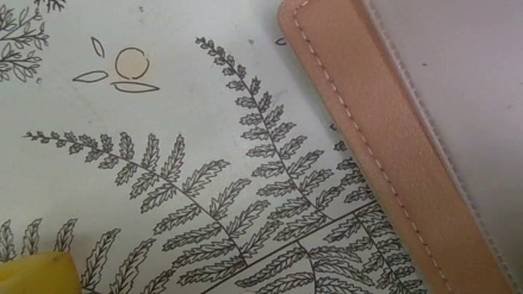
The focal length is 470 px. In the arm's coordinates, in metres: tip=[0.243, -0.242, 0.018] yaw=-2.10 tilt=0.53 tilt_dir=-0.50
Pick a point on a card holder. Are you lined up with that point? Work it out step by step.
Card holder: at (385, 173)
Going straight down, the gripper lands at: (308, 265)
Gap right in the picture ≈ 0.017 m
Gap up in the picture ≈ 0.019 m
Picture right, in the arm's axes = (cos(yaw), sin(yaw)) = (cos(-2.10), sin(-2.10)) = (-0.505, -0.863)
Picture up, in the arm's axes = (-sin(yaw), cos(yaw)) = (0.863, -0.505)
Move = gap right × picture right + gap up × picture up = 0.017 × (-0.505, -0.863) + 0.019 × (0.863, -0.505) = (0.008, -0.024) m
Target = tip + move = (0.243, -0.242) + (0.008, -0.024) = (0.251, -0.266) m
Distance to move = √(0.008² + (-0.024)²) = 0.025 m
Lined up (within 0.02 m)? 0.025 ≥ 0.02, so no
